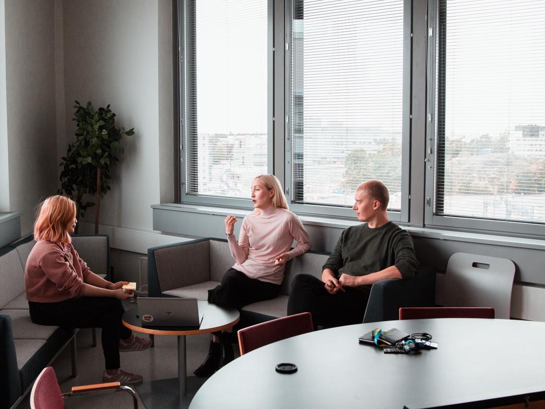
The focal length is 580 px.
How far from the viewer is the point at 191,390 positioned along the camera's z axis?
3646 mm

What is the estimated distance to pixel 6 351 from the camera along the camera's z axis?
9.39ft

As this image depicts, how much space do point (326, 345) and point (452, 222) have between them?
222cm

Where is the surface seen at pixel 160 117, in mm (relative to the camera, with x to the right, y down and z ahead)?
(-1084, -835, 5536)

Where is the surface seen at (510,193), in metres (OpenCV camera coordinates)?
(1.59, -0.07, 3.89)

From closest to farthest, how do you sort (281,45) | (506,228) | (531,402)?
(531,402) → (506,228) → (281,45)

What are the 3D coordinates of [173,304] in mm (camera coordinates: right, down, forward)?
(-563, 573, 3280)

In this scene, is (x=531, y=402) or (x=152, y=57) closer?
(x=531, y=402)

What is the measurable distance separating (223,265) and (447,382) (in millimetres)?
3149

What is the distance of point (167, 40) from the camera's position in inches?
220

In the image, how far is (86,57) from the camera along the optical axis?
5986 mm

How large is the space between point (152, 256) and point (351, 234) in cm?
158

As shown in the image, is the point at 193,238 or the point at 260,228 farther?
the point at 193,238

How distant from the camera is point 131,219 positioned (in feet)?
19.3

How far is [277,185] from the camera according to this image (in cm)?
450

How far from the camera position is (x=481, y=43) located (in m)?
3.93

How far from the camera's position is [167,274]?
4.60 metres

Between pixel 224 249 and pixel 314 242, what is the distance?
0.80m

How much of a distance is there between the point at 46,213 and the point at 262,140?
6.84 feet

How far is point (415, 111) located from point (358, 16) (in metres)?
0.91

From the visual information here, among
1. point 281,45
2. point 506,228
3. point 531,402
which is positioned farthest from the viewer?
point 281,45

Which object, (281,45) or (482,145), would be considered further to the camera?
(281,45)

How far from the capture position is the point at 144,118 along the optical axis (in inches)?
221
